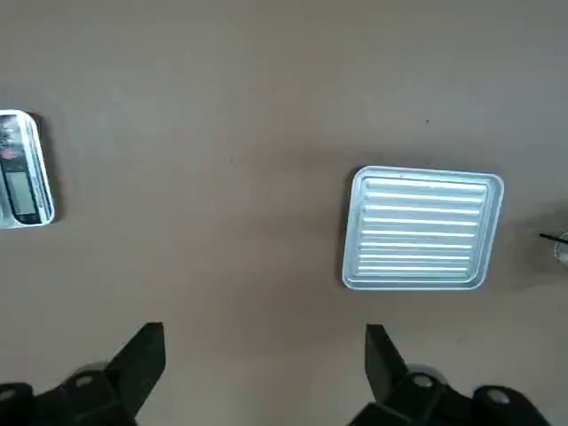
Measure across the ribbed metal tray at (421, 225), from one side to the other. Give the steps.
True span ≈ 20.0 cm
Edges: (419, 288), (427, 169)
Apparent span = √((427 − 419)² + (288 − 169)²) = 119 px
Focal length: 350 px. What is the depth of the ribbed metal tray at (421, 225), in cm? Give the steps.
Distance from the camera = focal length × true span / apparent span = 350 × 20.0 / 119 = 58.8 cm
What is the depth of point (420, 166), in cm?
53.5
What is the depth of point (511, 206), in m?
0.577
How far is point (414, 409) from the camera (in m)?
0.083
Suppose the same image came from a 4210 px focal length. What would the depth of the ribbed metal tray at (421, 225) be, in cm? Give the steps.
Distance from the camera = focal length × true span / apparent span = 4210 × 20.0 / 119 = 707.6 cm
